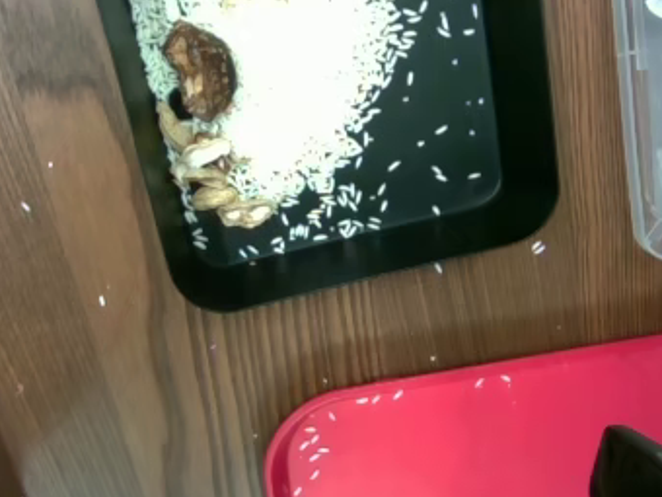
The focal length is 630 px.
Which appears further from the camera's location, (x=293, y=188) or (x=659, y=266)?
(x=659, y=266)

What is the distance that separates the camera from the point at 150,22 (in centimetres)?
29.2

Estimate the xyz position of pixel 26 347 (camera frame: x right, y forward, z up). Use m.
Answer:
(-0.163, 0.328, -0.053)

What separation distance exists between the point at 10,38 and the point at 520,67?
0.25 metres

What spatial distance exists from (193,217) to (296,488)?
17.3 centimetres

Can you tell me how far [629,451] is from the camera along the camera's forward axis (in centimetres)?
8.9

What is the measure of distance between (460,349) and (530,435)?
2.97 inches

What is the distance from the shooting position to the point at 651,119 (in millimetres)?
351

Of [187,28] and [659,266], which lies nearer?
[187,28]

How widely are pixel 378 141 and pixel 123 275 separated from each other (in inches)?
5.93

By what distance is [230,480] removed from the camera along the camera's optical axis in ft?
1.21

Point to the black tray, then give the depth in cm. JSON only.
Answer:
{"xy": [433, 205], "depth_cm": 34.3}

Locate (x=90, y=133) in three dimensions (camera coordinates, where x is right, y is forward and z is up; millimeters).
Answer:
(-120, 306, 57)

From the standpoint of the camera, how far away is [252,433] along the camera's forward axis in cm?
36.3

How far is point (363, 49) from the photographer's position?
0.32 metres

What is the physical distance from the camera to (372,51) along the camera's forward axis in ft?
1.04

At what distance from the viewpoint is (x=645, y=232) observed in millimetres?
369

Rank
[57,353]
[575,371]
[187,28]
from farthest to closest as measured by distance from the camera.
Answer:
1. [575,371]
2. [57,353]
3. [187,28]
